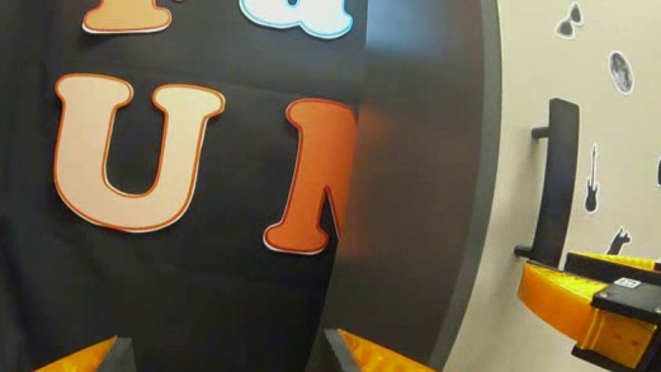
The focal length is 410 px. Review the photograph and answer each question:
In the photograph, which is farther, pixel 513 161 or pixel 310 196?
pixel 310 196

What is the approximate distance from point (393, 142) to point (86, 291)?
59.5 cm

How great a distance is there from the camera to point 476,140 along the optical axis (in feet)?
0.949

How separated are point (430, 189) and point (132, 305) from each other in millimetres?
568

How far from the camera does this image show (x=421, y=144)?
38.6cm

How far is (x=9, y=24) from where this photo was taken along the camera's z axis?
551mm

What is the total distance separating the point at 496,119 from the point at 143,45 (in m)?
0.624

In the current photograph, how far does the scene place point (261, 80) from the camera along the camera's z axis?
67.8cm

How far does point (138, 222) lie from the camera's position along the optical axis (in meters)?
0.634

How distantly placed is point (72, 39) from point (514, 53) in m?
0.732

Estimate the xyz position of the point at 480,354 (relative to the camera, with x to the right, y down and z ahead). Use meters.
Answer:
(0.126, 0.148, 0.282)

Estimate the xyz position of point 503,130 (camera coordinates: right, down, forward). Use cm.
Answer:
(12.8, -4.2, 27.6)

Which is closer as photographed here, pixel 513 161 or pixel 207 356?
pixel 513 161

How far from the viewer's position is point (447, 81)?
344 millimetres

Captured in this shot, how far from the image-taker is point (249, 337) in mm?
678

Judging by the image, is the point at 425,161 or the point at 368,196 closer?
the point at 425,161

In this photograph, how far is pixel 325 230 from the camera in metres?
0.704

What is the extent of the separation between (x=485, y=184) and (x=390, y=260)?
6.59 inches

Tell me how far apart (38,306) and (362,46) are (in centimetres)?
84.1

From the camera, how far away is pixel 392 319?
14.61 inches

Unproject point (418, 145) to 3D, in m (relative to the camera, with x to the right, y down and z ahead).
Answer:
(0.088, -0.044, 0.395)
